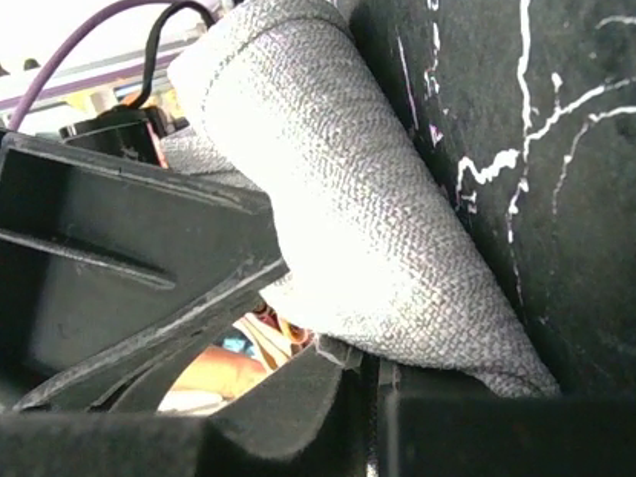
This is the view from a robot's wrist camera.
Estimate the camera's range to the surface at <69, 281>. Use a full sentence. The scene depth at the surface at <69, 281> is 6.9 inches.
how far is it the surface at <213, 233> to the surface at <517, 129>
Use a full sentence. The direct distance between the surface at <213, 233> and the surface at <517, 129> works out to 3.5 inches.
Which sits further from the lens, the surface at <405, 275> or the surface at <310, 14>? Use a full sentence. In terms of distance to the camera, between the surface at <310, 14> and the surface at <405, 275> the larger belongs to the surface at <310, 14>.
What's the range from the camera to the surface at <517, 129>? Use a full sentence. As far as I can tell, the surface at <517, 129> is 3.1 inches from the camera.
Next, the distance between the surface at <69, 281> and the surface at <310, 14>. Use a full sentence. The distance separating the surface at <69, 281> and the surface at <310, 14> is roughly 3.6 inches.
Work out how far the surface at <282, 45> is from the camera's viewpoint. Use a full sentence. The surface at <282, 45> sits 4.9 inches from the camera.
